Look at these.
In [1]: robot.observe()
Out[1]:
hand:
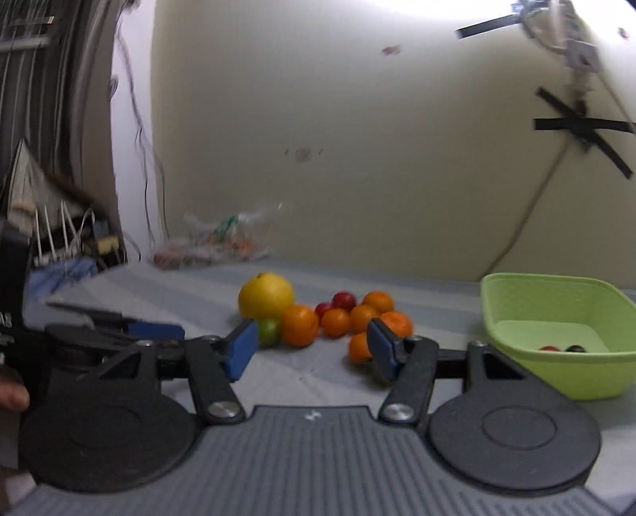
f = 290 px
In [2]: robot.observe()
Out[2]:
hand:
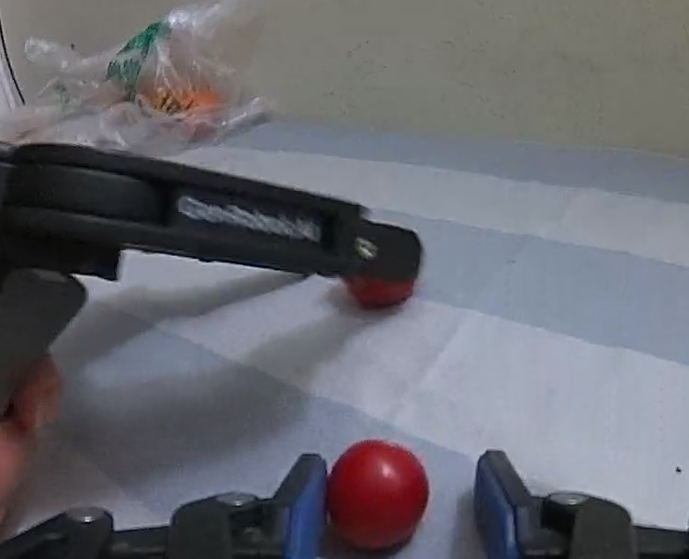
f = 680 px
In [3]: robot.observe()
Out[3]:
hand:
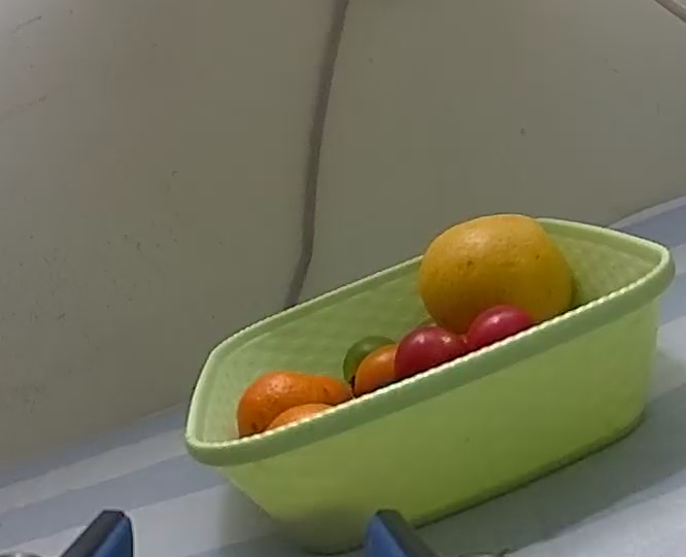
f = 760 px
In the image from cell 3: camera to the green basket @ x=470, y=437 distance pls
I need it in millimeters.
234 millimetres
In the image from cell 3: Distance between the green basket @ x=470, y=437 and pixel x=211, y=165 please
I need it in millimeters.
313 millimetres
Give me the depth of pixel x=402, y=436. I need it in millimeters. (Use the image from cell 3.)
228 millimetres
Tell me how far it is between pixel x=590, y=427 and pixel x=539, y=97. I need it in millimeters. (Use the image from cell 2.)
228 millimetres
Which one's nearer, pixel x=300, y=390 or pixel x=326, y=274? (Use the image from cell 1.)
pixel x=300, y=390
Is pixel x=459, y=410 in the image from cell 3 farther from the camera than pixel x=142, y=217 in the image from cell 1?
nope
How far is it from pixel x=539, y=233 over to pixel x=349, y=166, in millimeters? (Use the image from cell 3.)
203 millimetres
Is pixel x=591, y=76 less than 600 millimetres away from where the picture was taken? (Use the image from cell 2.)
yep
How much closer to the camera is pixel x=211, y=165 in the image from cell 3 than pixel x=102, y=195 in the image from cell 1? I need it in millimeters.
247 millimetres
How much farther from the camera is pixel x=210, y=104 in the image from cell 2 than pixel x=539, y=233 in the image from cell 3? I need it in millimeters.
178 millimetres
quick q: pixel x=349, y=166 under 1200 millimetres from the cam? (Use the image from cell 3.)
yep
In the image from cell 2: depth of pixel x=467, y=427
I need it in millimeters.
219 millimetres
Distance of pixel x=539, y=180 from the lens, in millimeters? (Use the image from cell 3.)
520 millimetres
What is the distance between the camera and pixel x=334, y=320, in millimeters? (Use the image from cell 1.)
300 millimetres
